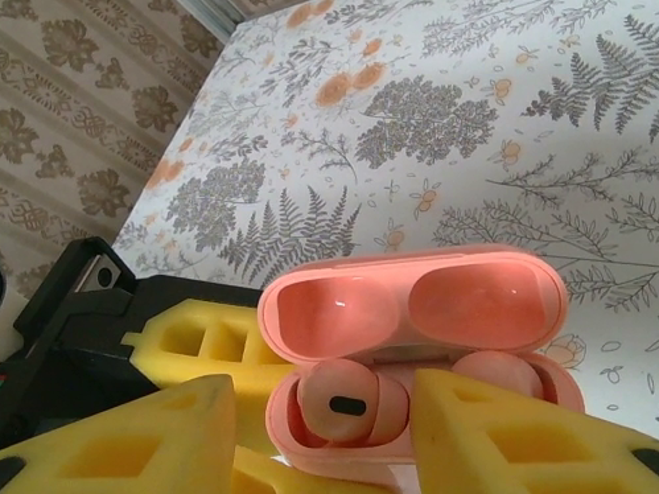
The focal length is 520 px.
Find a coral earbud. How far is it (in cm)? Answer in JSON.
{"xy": [351, 406], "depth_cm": 9.4}
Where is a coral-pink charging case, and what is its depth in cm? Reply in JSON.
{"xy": [396, 313], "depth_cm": 10.1}
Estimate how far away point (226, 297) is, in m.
0.131
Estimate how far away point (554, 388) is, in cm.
9.4
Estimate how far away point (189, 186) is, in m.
0.586
